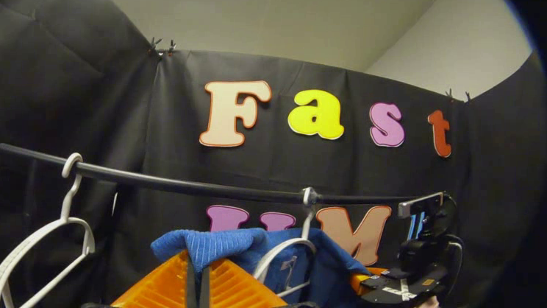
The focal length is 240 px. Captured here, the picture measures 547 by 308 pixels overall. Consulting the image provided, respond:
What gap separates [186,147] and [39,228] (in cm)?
60.4

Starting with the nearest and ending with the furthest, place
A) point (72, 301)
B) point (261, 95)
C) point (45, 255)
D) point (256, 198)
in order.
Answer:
point (256, 198) → point (45, 255) → point (72, 301) → point (261, 95)

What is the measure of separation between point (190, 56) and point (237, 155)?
1.904 ft

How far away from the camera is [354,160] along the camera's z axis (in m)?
0.861

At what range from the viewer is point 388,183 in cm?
84.8

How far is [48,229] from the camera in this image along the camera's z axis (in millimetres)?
130

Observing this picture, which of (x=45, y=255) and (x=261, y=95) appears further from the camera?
(x=261, y=95)

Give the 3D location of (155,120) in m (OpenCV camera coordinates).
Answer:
(-0.463, -0.152, 0.836)

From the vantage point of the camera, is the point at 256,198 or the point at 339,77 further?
the point at 339,77

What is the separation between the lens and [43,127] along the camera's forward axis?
0.346 metres

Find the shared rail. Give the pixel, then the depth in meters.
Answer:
(199, 186), 0.259 meters

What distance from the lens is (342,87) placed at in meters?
0.947

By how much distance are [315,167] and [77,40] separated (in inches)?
35.37

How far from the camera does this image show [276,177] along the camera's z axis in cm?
83.0

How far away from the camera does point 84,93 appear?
0.484 metres

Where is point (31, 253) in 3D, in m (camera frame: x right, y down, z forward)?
(-0.566, 0.314, 0.298)

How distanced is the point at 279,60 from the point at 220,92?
1.083 ft

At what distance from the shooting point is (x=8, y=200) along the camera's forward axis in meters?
0.248
